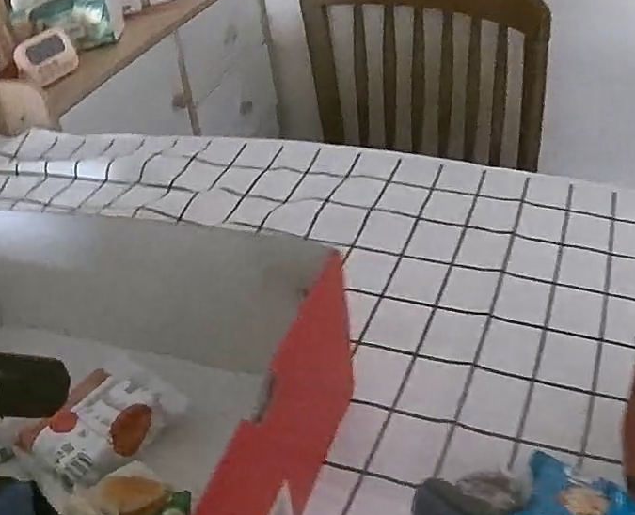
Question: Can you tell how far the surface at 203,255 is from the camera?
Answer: Close to 0.375m.

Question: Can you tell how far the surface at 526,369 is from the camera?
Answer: Close to 0.404m.

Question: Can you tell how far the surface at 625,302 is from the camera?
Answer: Close to 0.442m.

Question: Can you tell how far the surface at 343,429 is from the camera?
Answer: Close to 0.382m.

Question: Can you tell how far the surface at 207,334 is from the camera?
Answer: Close to 0.409m.

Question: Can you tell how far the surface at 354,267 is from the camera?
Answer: Close to 0.495m.

